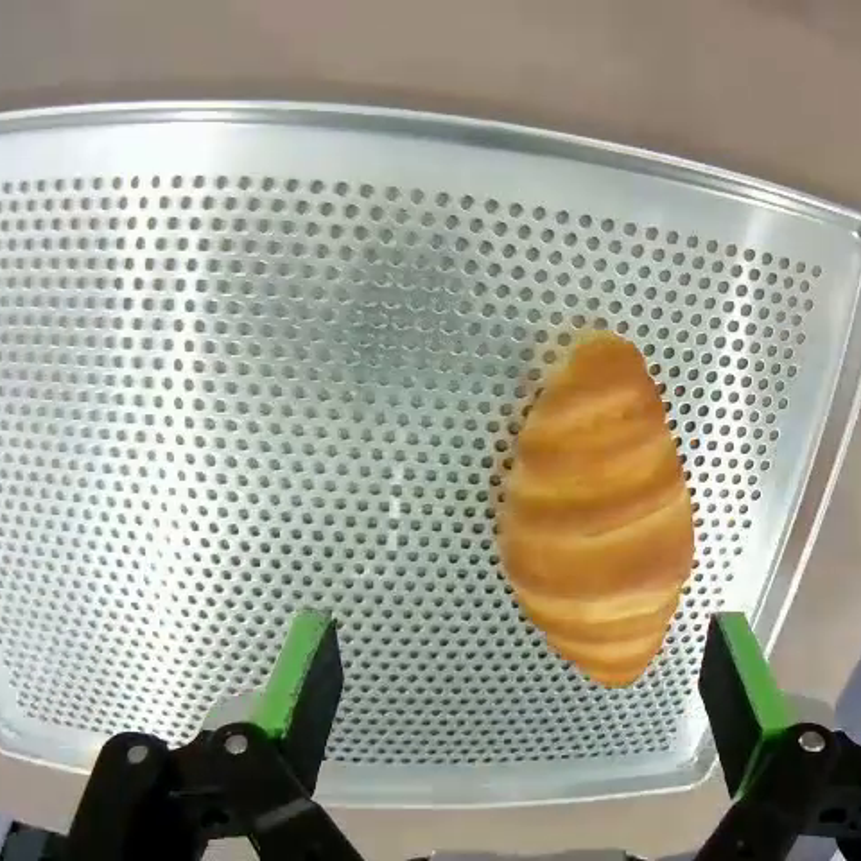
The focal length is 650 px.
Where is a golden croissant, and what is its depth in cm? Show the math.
Location: (596, 519)
Edges: (501, 540), (686, 489)
Size in pixels = √((686 − 501)² + (540 − 489)²) = 192 px
True size ≈ 6.6 cm
Depth = focal length × true size ÷ size in pixels = 650 × 6.6 ÷ 192 = 22.3 cm
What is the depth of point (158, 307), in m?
0.20
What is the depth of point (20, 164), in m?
0.16
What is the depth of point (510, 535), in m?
0.22
